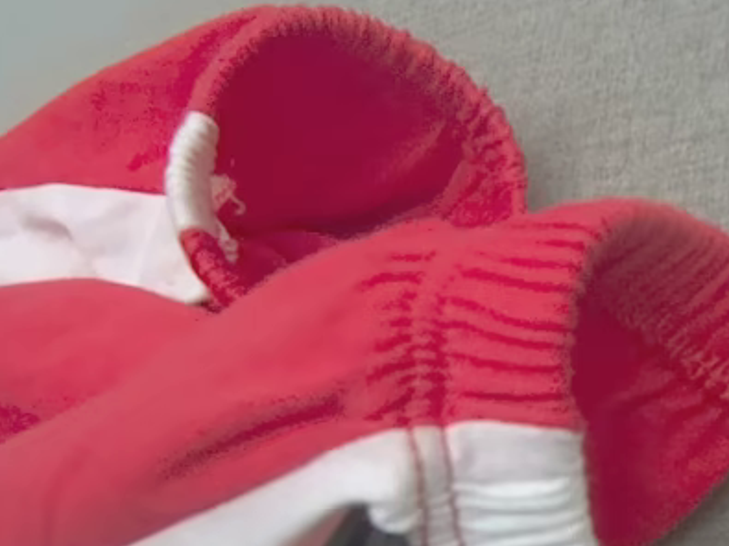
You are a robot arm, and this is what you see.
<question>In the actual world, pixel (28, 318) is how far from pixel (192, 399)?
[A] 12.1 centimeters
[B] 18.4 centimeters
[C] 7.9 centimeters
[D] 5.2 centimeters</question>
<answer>[C]</answer>
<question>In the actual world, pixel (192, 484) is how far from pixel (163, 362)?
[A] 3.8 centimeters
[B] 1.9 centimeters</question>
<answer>[B]</answer>
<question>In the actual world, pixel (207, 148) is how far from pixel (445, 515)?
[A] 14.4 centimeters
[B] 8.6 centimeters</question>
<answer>[B]</answer>
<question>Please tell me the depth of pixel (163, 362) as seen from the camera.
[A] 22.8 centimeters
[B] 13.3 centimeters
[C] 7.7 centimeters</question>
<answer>[B]</answer>
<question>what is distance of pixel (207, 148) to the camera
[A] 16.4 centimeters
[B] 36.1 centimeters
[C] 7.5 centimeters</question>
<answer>[A]</answer>
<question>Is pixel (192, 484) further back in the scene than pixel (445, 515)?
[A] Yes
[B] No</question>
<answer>[A]</answer>
